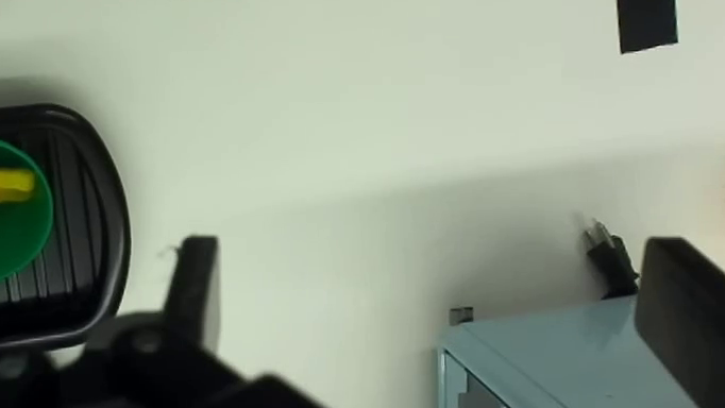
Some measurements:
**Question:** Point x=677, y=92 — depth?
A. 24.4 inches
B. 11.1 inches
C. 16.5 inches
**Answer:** A. 24.4 inches

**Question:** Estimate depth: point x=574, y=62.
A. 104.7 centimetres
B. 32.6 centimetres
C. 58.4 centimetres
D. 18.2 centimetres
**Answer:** C. 58.4 centimetres

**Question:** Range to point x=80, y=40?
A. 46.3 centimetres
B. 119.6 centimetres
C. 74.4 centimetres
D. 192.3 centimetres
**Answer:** A. 46.3 centimetres

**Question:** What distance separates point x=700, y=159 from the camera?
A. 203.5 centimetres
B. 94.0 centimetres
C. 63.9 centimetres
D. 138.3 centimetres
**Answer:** C. 63.9 centimetres

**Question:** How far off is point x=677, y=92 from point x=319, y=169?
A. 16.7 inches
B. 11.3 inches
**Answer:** B. 11.3 inches

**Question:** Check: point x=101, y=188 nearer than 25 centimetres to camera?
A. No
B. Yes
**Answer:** A. No

